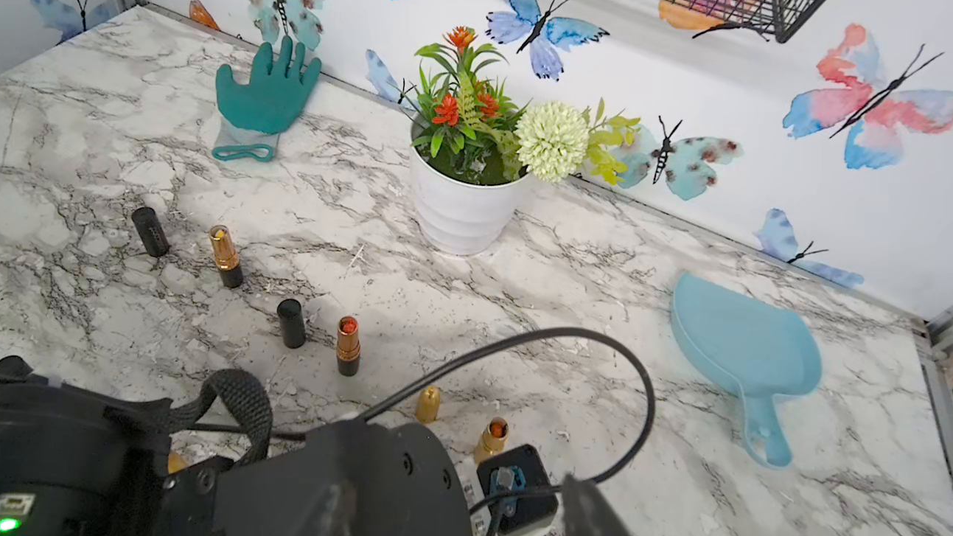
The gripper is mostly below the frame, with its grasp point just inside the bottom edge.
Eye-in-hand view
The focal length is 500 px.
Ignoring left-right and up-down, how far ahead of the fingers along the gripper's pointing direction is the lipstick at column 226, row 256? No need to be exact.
about 32 cm
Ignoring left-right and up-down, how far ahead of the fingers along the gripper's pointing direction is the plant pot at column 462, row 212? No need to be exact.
about 36 cm
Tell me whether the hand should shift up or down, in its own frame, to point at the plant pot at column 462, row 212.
down
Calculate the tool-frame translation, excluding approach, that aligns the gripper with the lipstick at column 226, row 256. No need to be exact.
left: 20 cm / down: 13 cm
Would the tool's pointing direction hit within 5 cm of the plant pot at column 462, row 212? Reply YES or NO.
NO
